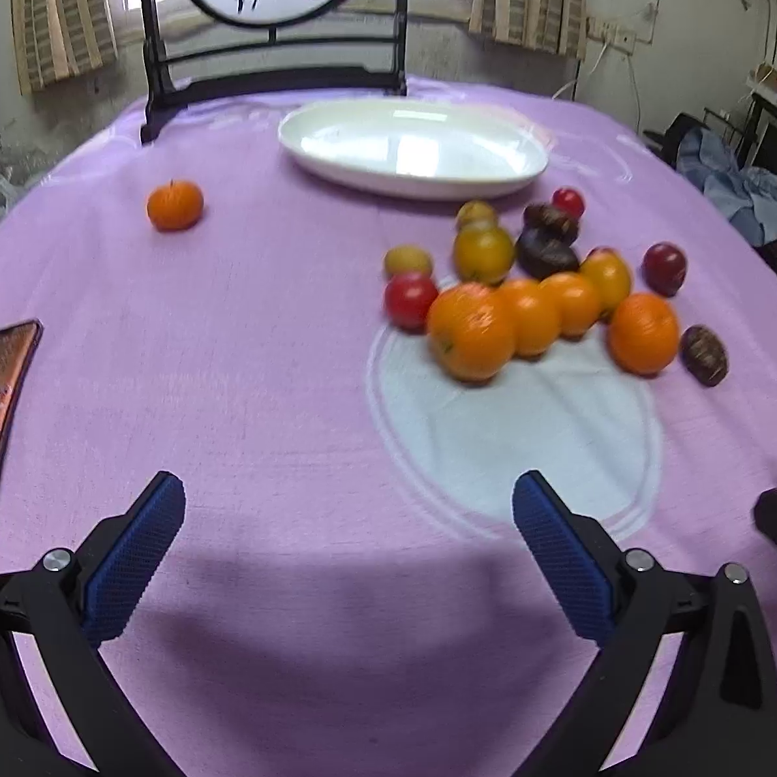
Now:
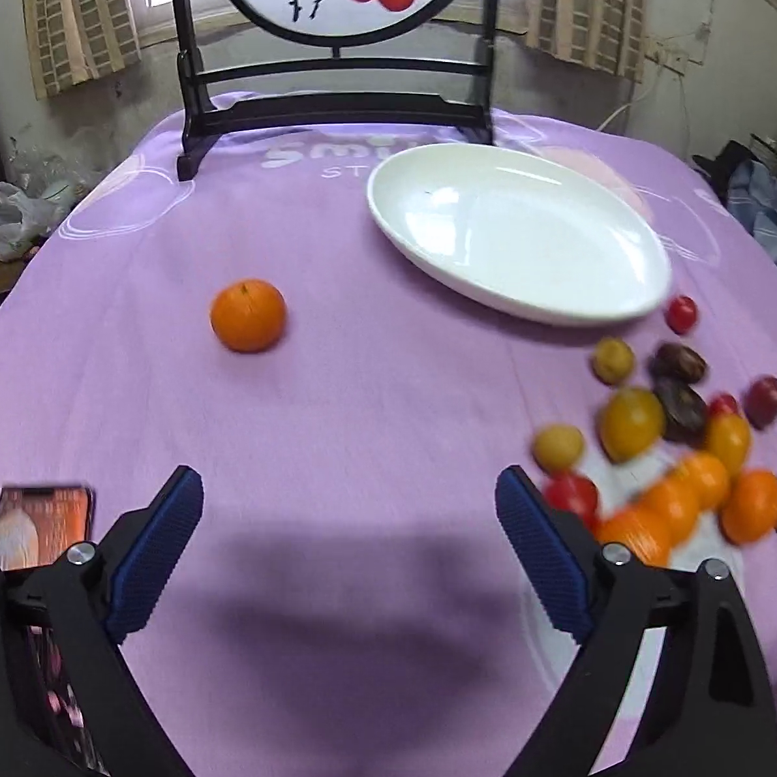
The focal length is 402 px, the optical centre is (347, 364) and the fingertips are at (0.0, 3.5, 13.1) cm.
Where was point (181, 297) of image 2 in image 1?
[131, 208]
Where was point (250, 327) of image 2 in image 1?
[173, 209]
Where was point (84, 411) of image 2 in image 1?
[46, 281]
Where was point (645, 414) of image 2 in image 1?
[494, 240]
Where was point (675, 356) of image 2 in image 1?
[540, 214]
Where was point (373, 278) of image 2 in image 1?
[279, 186]
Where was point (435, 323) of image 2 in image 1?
[323, 206]
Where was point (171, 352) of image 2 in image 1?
[118, 240]
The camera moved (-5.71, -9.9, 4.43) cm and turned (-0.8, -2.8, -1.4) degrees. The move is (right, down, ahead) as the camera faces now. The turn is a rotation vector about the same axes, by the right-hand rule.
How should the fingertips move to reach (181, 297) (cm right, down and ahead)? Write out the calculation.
Match in image 1: (131, 208)
Lens distortion: too large to triangulate
Depth ≈ 25.8 cm
Right of the camera ≈ -11.4 cm
Down from the camera ≈ -4.6 cm
Offset = (right, down, depth) - fingertips = (-11.4, -4.6, 25.8) - (0.0, 3.5, 13.1) = (-11.4, -8.1, 12.7) cm
Between the fingers? no
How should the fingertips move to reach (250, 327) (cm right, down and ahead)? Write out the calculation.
Match in image 1: (173, 209)
Lens distortion: too large to triangulate
Depth ≈ 21.6 cm
Right of the camera ≈ -5.4 cm
Down from the camera ≈ -2.0 cm
Offset = (right, down, depth) - fingertips = (-5.4, -2.0, 21.6) - (0.0, 3.5, 13.1) = (-5.4, -5.5, 8.5) cm
Between the fingers? no
